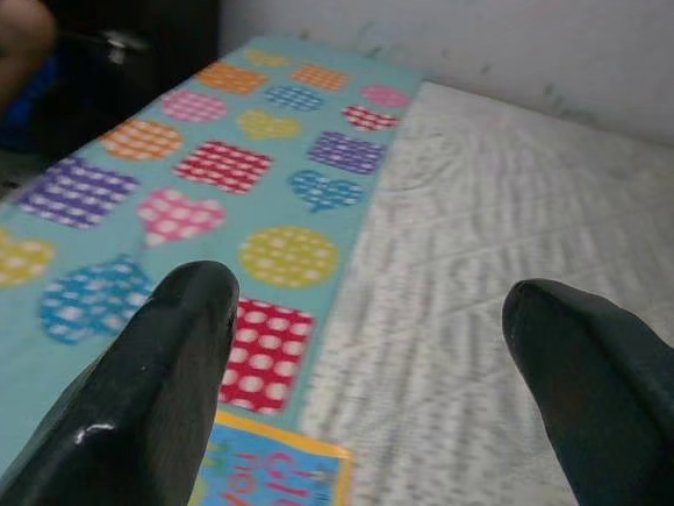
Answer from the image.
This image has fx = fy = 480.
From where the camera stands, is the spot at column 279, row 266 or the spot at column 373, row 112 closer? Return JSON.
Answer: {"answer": "spot at column 279, row 266"}
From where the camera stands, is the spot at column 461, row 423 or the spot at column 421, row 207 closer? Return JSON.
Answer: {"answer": "spot at column 461, row 423"}
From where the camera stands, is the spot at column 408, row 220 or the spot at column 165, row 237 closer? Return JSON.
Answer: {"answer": "spot at column 165, row 237"}
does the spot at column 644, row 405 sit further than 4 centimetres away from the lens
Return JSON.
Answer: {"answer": true}
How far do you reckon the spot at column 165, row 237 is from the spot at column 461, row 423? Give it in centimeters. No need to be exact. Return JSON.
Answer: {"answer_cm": 43}
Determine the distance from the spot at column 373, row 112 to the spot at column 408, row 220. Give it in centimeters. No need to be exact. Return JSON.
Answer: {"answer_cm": 42}
